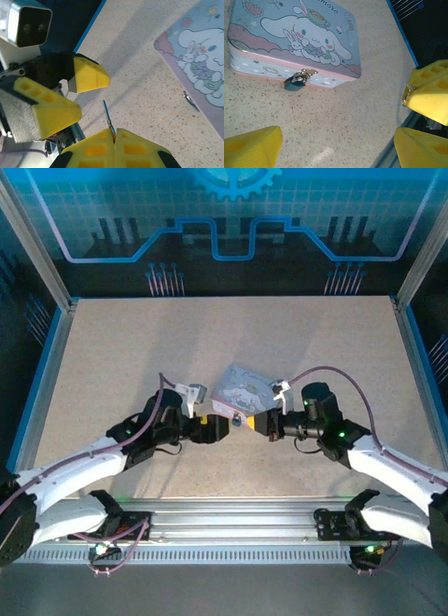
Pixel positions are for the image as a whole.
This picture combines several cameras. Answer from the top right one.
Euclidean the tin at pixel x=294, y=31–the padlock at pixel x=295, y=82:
7.1 cm
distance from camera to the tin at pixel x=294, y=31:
16.3 cm
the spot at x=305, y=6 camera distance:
18.5 cm
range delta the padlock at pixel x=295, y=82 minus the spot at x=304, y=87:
-3.6 cm
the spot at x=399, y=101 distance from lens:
41.6 cm
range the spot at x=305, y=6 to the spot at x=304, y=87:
12.4 cm
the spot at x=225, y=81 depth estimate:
17.0 cm
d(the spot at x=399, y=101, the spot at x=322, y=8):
34.4 cm
